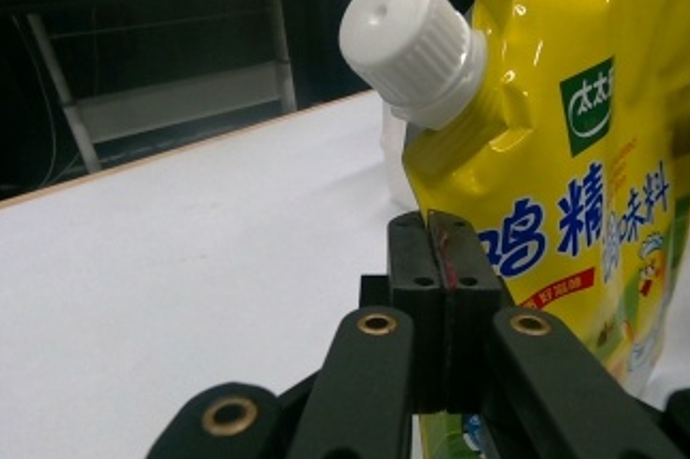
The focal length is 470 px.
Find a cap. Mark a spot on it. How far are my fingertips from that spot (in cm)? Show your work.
Where the fingertips would meet: at (420, 255), depth ≈ 11.4 cm
Cap: at (413, 48), depth ≈ 8.9 cm
Forward = object depth − fingertip depth = 8.9 − 11.4 = -2.5 cm
Right of the fingertips ≈ -0.3 cm
Down from the fingertips ≈ -4.1 cm
Total distance = √(forward² + right² + down²) = √((-2.5)² + (-0.3)² + (-4.1)²) = 4.8 cm
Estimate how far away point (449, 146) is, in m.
0.107
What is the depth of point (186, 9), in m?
1.479
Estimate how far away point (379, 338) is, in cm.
6.8
